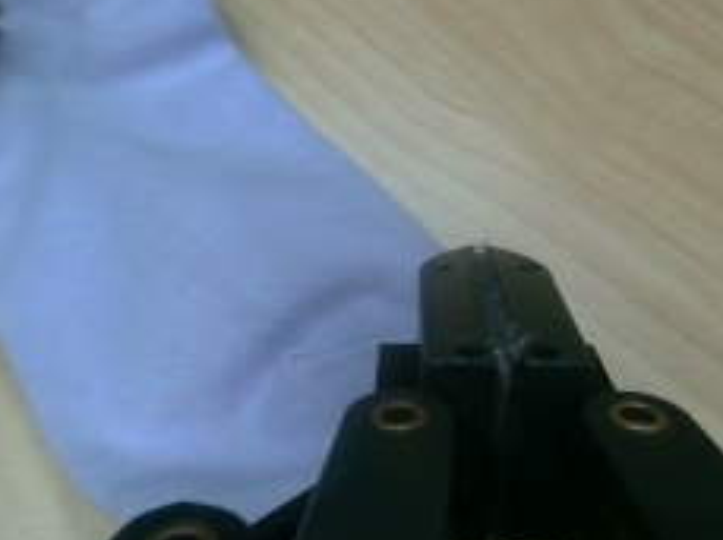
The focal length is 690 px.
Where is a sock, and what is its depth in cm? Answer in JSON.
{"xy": [191, 254], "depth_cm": 15.7}
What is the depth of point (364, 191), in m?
0.170
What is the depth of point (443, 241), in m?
0.167
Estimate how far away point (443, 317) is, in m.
0.089
